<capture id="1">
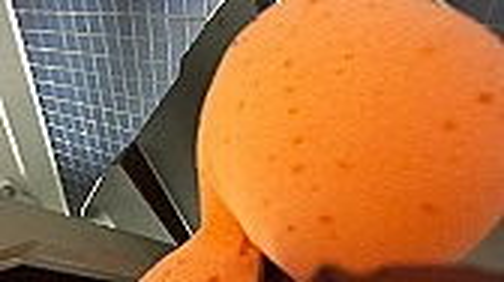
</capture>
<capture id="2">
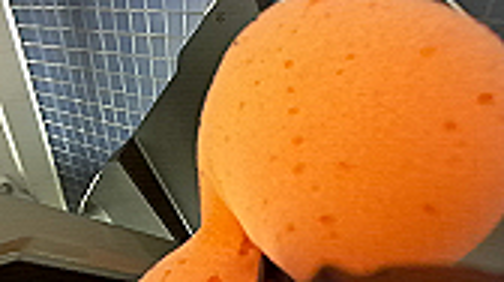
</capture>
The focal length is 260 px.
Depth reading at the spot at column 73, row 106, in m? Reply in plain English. The spot at column 73, row 106 has a depth from the camera of 0.842 meters.
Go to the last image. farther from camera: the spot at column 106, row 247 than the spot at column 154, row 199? no
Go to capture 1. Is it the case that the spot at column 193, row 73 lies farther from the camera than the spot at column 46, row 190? no
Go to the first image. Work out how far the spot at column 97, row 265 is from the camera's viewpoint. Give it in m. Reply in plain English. The range from the camera to the spot at column 97, row 265 is 0.209 meters.
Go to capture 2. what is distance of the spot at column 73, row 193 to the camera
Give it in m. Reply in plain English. The depth at the spot at column 73, row 193 is 1.038 meters.
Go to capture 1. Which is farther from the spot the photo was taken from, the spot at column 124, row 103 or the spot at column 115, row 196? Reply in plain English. Depth comparison of the spot at column 124, row 103 and the spot at column 115, row 196: the farther is the spot at column 124, row 103.
